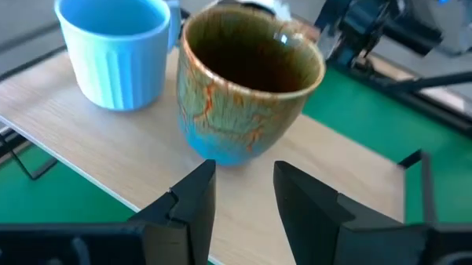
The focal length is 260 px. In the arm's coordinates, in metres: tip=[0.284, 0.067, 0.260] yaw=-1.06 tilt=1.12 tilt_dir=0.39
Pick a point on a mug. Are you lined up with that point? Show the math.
Mug: at (250, 72)
Spot straight below the gripper: (198, 254)
Error right in the picture ≈ 0.025 m
Error up in the picture ≈ 0.133 m
Picture right, in the arm's axes = (cos(yaw), sin(yaw)) = (cos(-1.06), sin(-1.06)) = (0.489, -0.872)
Picture up, in the arm's axes = (-sin(yaw), cos(yaw)) = (0.872, 0.489)
Move = error right × picture right + error up × picture up = 0.025 × (0.489, -0.872) + 0.133 × (0.872, 0.489) = (0.128, 0.043) m
Target = tip + move = (0.284, 0.067) + (0.128, 0.043) = (0.412, 0.110) m
Length of the move = √(0.128² + 0.043²) = 0.135 m
Lined up (within 0.02 m)? 0.135 ≥ 0.02, so no
